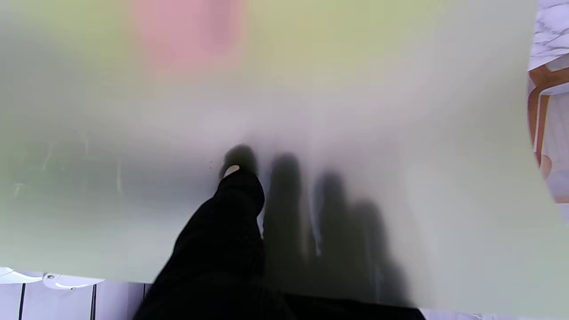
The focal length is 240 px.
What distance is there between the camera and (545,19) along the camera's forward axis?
0.233m

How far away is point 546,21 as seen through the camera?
0.774 ft

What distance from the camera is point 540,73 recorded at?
1.283 feet

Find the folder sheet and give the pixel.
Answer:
(400, 110)

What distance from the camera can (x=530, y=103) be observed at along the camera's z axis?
408 mm

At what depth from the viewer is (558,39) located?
261 mm

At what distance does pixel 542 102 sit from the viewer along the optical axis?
0.396 m

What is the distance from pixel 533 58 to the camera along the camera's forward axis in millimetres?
297

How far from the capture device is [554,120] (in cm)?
38.4
